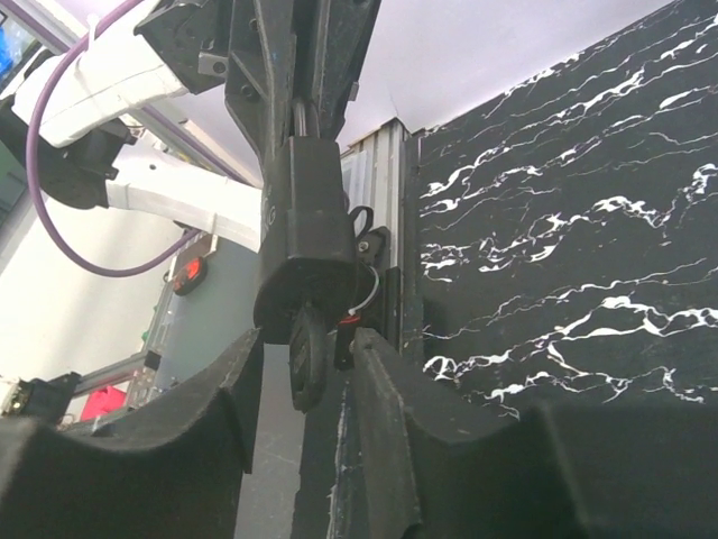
Please tell me whether the surface at column 384, row 463 or the surface at column 237, row 248 is farther from the camera.

surface at column 237, row 248

Compute the depth of the surface at column 419, row 263 in camera coordinates. In centimetres, please. Leave out the unit.

59.3

Estimate depth: the surface at column 294, row 502. In centimetres, please. Leave out the unit.

50.9

Tell me the distance from the viewpoint to the surface at column 627, row 162. In centimetres, please. Leave out the unit.

49.4

How much distance lies between the surface at column 294, row 502 and the surface at column 384, row 463, point to point (centimetres)? Leave out the unit.

46.6

What's the distance from my viewpoint to the surface at column 180, row 145 (centimetres)? Leave out the unit.

78.2

Kindly provide the distance between the surface at column 468, row 73 and the surface at column 627, row 162. In centimetres, please. Leave out the unit.

30.3

Range to the surface at column 468, row 73 (centimetres)? Leave out the unit.

71.7

